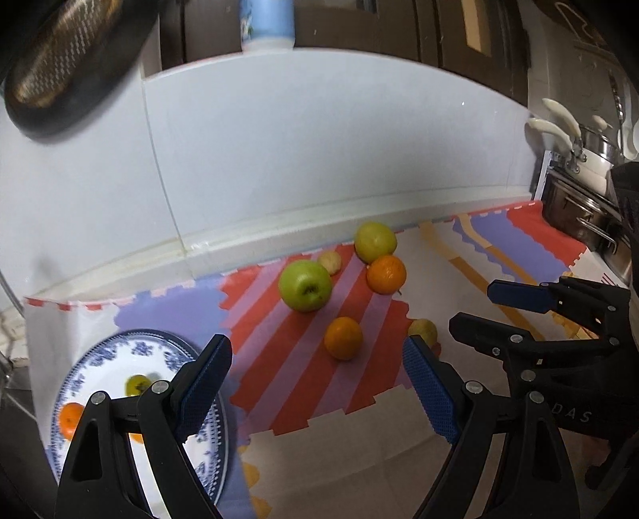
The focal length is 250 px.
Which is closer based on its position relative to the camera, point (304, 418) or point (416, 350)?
point (416, 350)

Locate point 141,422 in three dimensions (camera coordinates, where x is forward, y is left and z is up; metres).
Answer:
(0.049, 0.053, -0.045)

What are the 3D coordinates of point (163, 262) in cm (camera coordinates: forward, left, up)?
(24.5, 17.8, 1.1)

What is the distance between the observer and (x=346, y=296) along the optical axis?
0.821 ft

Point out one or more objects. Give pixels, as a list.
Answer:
- plate [100,351]

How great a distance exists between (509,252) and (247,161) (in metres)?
0.386

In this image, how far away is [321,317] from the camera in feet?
0.750

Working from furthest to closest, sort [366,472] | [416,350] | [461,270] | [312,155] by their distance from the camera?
[461,270], [312,155], [366,472], [416,350]

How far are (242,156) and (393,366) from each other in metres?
0.242

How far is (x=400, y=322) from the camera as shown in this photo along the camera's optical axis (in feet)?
0.714

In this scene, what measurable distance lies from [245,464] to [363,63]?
37.7cm

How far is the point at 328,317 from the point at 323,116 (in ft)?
0.680

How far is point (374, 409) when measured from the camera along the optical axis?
0.156 meters

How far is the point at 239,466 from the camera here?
0.123 metres

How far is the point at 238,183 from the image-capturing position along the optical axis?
0.238m

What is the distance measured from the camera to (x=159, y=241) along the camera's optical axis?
24.1 cm

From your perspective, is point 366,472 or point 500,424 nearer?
point 500,424

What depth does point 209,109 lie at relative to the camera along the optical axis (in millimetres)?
181
